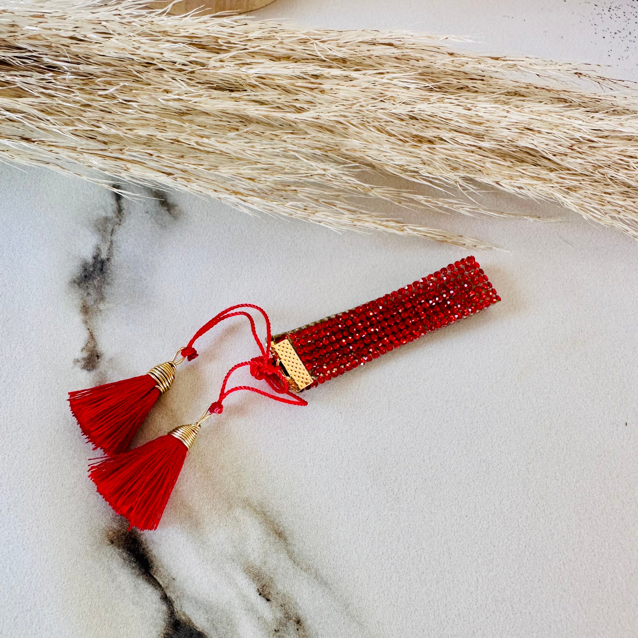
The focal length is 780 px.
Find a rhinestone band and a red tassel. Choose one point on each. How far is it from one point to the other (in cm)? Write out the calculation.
Rhinestone band: pixel (391, 319), depth ≈ 26.0 cm
Red tassel: pixel (143, 476), depth ≈ 24.0 cm
Offset in the image plane ≈ 9.2 cm
Depth offset = 26.0 − 24.0 = 2.0 cm
Straight-line distance = √(offset in the image plane² + depth offset²) = √(9.2² + 2.0²) = 9.4 cm
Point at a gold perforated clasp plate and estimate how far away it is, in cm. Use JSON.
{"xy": [292, 365], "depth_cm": 25.2}
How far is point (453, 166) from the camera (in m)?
0.251
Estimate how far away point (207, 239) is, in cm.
26.9
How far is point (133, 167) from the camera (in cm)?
24.1
